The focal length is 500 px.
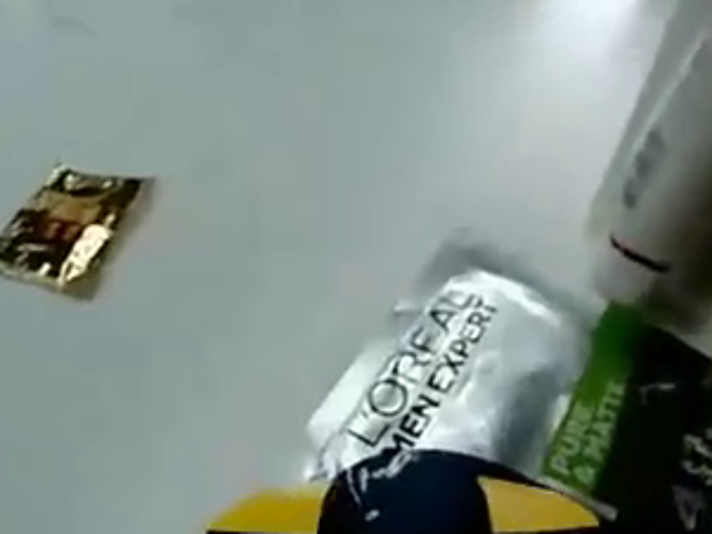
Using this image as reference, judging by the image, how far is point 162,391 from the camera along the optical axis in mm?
140

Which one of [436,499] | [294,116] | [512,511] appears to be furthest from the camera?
[294,116]

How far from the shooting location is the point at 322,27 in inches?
12.76

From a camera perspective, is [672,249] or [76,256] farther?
[76,256]

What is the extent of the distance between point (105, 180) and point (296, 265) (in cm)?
10.3

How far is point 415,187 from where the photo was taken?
20.8cm

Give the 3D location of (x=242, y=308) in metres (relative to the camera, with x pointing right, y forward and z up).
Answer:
(-0.038, 0.162, -0.014)

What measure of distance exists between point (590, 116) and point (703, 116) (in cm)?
17.5

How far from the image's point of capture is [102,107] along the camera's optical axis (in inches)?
9.65

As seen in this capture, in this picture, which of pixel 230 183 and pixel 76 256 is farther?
pixel 230 183

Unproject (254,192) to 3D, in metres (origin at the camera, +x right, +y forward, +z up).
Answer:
(-0.042, 0.201, 0.030)

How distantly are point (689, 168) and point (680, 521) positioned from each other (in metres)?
0.105

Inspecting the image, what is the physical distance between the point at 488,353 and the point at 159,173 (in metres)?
0.155

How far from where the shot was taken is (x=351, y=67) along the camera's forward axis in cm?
28.1

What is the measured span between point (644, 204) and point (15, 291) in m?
0.222

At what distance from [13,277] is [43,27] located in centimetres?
31.1

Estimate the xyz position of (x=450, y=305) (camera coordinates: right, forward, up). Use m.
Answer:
(0.032, 0.166, -0.013)

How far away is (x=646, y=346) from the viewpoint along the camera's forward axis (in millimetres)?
154

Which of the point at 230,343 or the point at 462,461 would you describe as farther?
the point at 230,343

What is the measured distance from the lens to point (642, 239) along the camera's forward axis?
14.0cm

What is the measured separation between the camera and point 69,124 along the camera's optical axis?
23.4 cm

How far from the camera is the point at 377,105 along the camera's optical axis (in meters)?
0.252

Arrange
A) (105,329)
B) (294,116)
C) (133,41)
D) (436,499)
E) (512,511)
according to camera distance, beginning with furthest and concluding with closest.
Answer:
1. (133,41)
2. (294,116)
3. (105,329)
4. (436,499)
5. (512,511)
